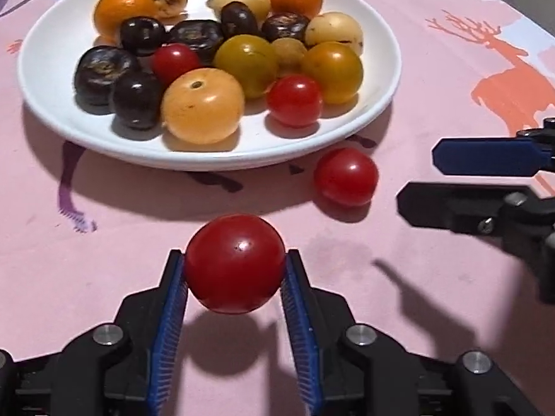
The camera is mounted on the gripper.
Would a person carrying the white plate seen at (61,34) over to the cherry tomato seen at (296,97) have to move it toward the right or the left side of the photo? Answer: right
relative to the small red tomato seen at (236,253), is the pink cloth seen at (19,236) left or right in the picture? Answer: left
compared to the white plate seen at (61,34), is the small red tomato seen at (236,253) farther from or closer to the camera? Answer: closer
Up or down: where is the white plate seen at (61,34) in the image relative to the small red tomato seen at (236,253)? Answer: up
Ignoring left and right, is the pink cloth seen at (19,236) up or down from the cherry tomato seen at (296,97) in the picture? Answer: down
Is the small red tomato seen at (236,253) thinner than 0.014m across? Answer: nope
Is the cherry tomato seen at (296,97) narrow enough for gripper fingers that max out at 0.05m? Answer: yep
